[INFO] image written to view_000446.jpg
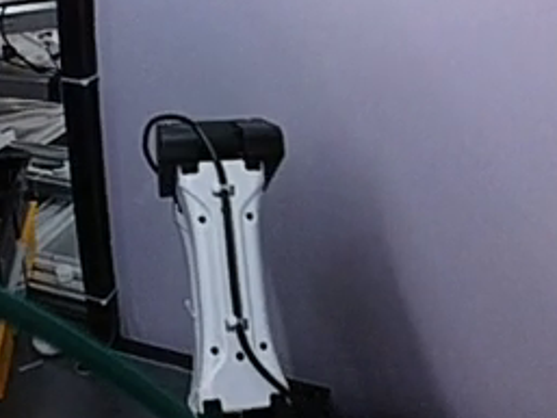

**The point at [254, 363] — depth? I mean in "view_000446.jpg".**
49.9 cm.

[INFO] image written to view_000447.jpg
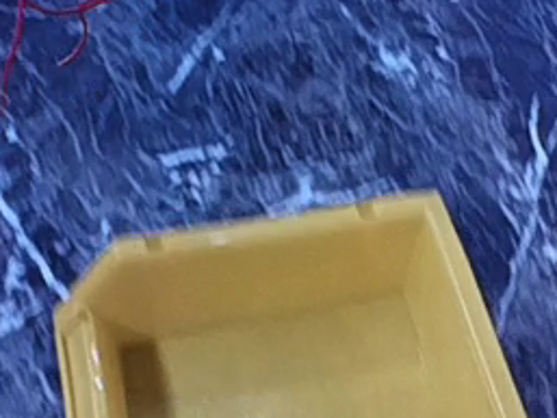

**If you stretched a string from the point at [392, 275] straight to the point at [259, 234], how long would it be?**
8.1 cm.

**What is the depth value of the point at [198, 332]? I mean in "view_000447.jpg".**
35.8 cm.

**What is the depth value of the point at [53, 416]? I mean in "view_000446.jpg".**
82.0 cm.

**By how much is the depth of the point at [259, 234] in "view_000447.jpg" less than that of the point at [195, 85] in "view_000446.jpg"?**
45.1 cm.

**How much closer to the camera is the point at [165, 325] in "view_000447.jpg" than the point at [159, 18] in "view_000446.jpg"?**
38.4 cm.

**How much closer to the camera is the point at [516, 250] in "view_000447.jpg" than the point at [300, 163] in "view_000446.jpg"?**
36.4 cm.

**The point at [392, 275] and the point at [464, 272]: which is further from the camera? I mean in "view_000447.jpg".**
The point at [392, 275].

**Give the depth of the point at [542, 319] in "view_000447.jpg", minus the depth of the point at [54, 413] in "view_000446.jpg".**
-45.7 cm.

